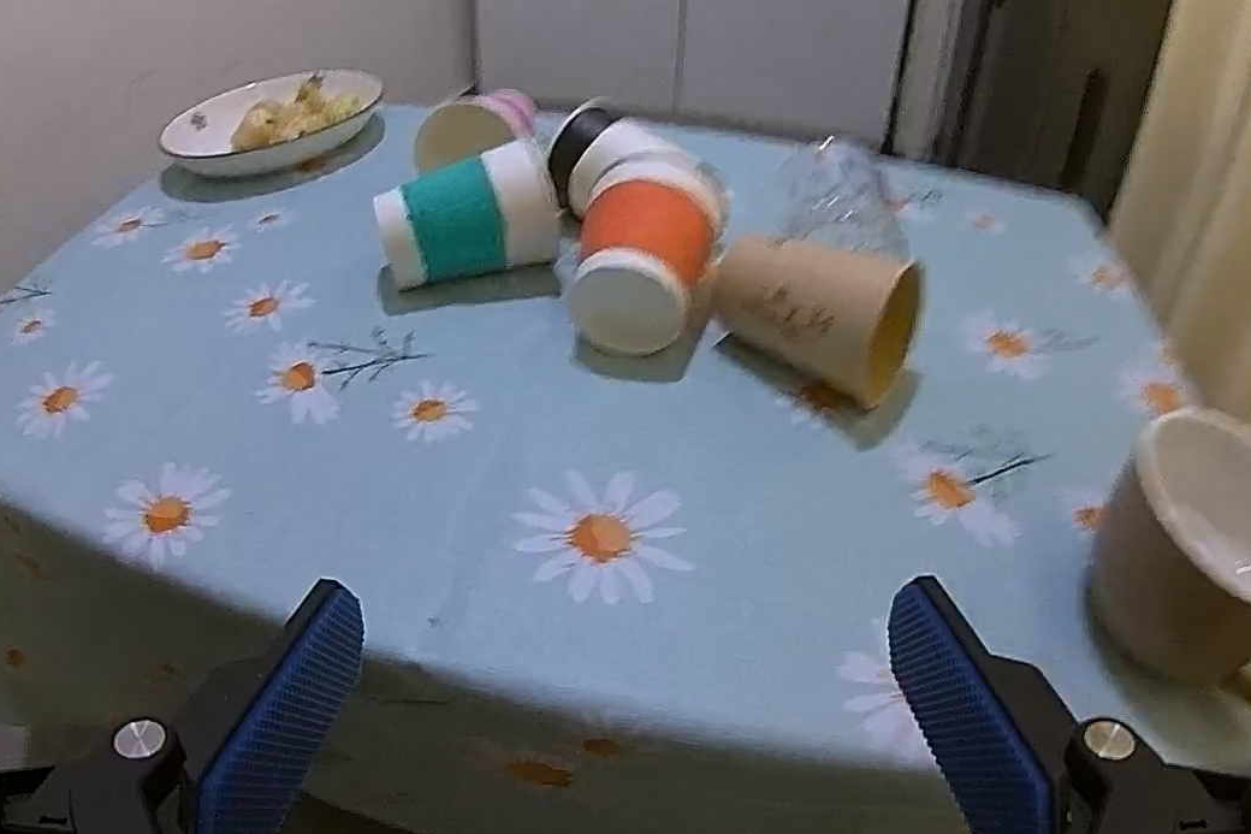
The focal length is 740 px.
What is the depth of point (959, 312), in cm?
40.3
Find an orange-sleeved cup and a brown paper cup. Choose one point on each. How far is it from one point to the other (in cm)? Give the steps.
Orange-sleeved cup: at (659, 212), depth ≈ 35.0 cm
Brown paper cup: at (832, 315), depth ≈ 30.8 cm
Difference across the image ≈ 9.0 cm
Depth difference = 35.0 − 30.8 = 4.2 cm
Total distance = √(difference across the image² + depth difference²) = √(9.0² + 4.2²) = 9.9 cm
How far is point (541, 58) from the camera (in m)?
1.652
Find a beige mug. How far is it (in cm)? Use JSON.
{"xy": [1240, 516], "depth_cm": 21.9}
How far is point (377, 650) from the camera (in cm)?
23.3
